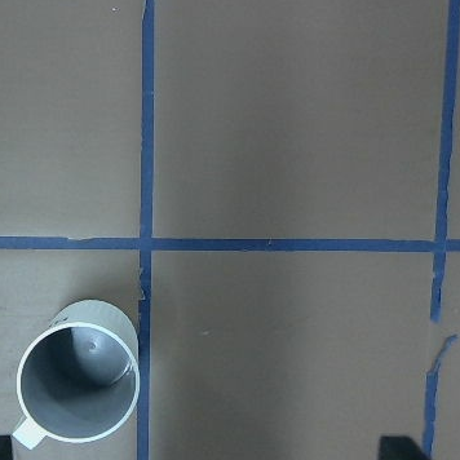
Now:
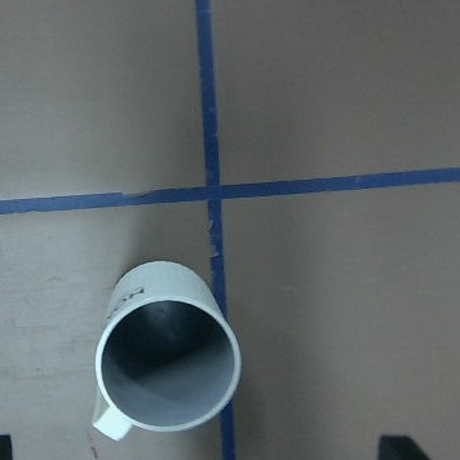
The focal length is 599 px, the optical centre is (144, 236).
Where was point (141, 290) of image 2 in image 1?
[66, 318]
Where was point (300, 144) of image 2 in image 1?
[220, 209]
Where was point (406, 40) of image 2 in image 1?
[312, 131]
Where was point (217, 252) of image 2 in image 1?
[145, 296]
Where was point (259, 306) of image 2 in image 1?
[178, 348]
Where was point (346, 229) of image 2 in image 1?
[257, 286]
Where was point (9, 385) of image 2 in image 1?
out of view
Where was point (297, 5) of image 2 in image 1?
[223, 96]
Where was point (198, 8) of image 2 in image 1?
[140, 91]
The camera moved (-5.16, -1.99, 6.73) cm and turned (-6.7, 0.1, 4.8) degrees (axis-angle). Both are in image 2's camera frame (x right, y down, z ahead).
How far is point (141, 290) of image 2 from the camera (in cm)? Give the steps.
In image 1: (66, 318)
Lens distortion: small
With the camera's turn undone = (66, 318) rotated by (6.7, -0.1, -4.8) degrees = (70, 254)
Disparity in x = 70 - 141 = -71 px
Pixels from centre = 70 - 144 = -74 px
Depth = (focal length * move right - pixels from centre * move ahead) / disparity = (599 * (-5.16) - (-74) * 6.73) / (-71) = (-3090.84 - (-498.02)) / (-71) = -2592.82 / (-71) = 36.5 cm
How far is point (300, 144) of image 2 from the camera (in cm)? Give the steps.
In image 1: (220, 209)
Lens distortion: small
With the camera's turn undone = (220, 209) rotated by (6.7, -0.1, -4.8) degrees = (214, 132)
Disparity in x = 214 - 300 = -86 px
Pixels from centre = 214 - 144 = 70 px
Depth = (focal length * move right - pixels from centre * move ahead) / disparity = (599 * (-5.16) - 70 * 6.73) / (-86) = (-3090.84 - 471.1) / (-86) = -3561.94 / (-86) = 41.4 cm
